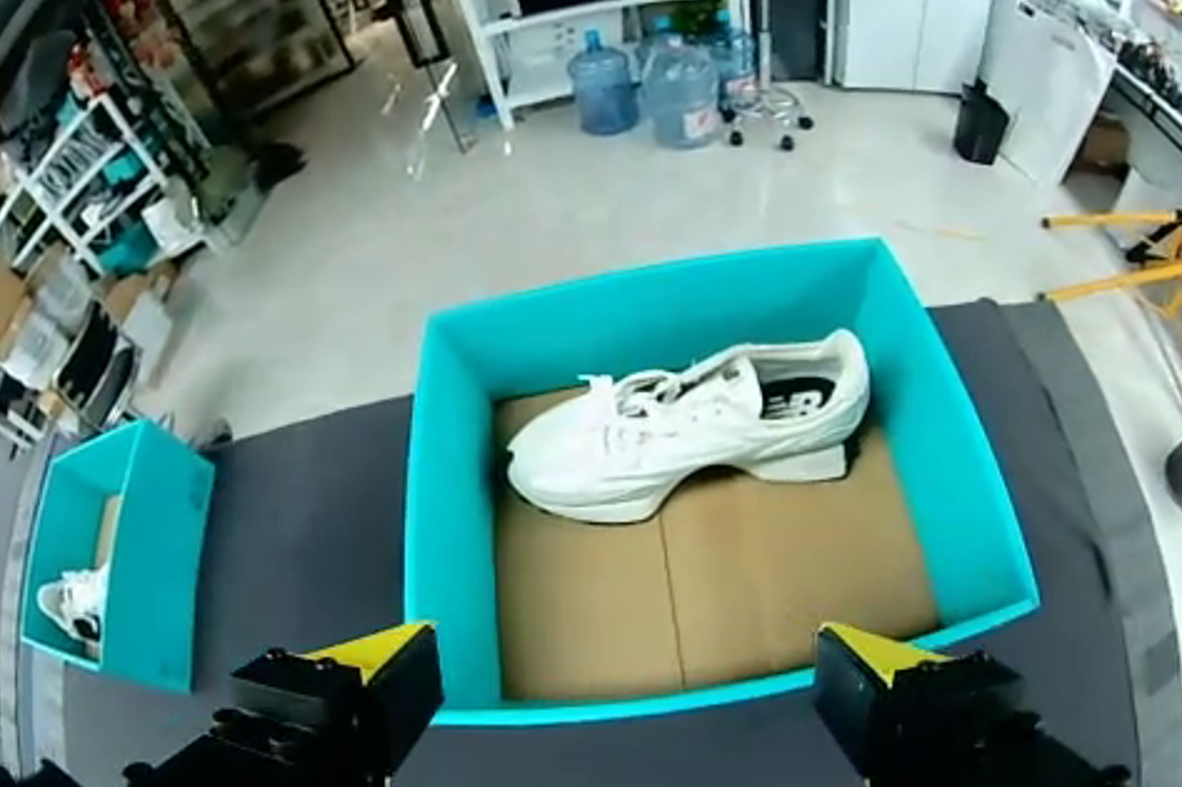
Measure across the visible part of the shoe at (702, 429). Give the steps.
Physical size ≈ 27.7 cm
Opposite edges: (509, 471), (868, 395)
Size in the image = √((868 - 509)² + (471 - 395)²) = 367 px
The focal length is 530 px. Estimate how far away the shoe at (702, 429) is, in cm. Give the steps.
Distance = focal length × physical size / size in the image = 530 × 27.7 / 367 = 40.0 cm
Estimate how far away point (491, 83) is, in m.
1.985
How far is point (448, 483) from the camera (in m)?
0.364
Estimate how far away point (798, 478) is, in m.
0.411
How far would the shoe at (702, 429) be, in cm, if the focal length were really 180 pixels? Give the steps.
Distance = focal length × physical size / size in the image = 180 × 27.7 / 367 = 13.6 cm
